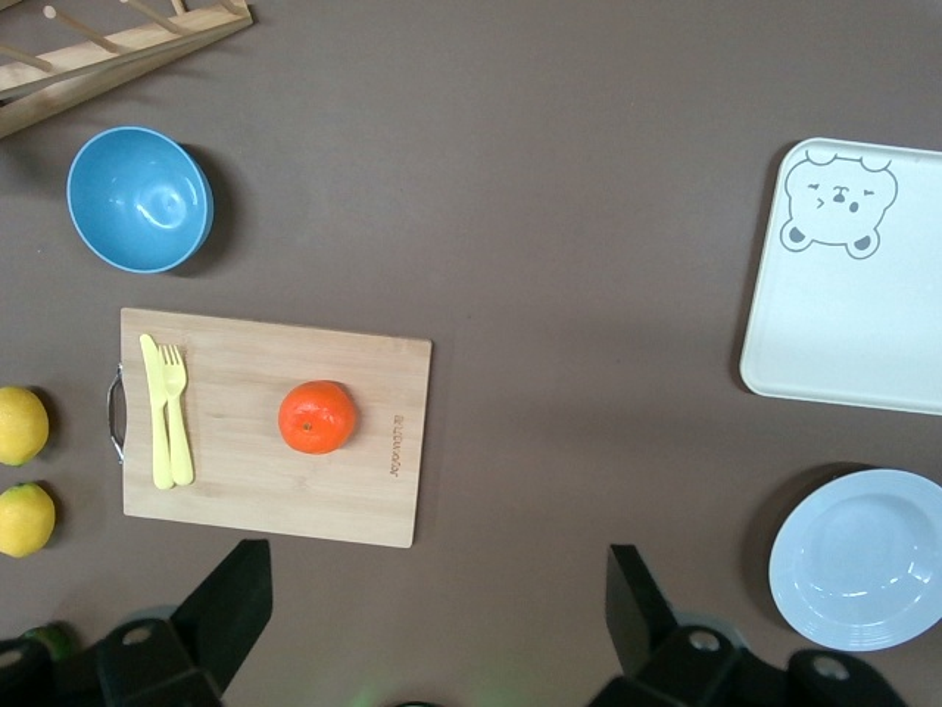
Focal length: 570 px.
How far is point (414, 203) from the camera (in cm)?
58.7
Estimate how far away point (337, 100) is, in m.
0.57
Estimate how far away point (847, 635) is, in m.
0.65
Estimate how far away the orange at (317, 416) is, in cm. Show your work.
Actual span ~ 7.6 cm
Edge pixels: (278, 416), (356, 416)
Span in pixels = 356 - 278 = 78 px
Distance = focal length * actual span / span in pixels = 570 * 7.6 / 78 = 55.5 cm
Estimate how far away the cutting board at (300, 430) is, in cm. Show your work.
Actual span ~ 32.5 cm
Edge pixels: (128, 412), (422, 444)
Span in pixels = sqrt((422 - 128)**2 + (444 - 412)**2) = 296 px
Distance = focal length * actual span / span in pixels = 570 * 32.5 / 296 = 62.6 cm
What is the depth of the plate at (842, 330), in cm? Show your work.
Actual span ~ 26.7 cm
Edge pixels: (839, 402), (867, 144)
Span in pixels = sqrt((867 - 839)**2 + (402 - 144)**2) = 260 px
Distance = focal length * actual span / span in pixels = 570 * 26.7 / 260 = 58.5 cm
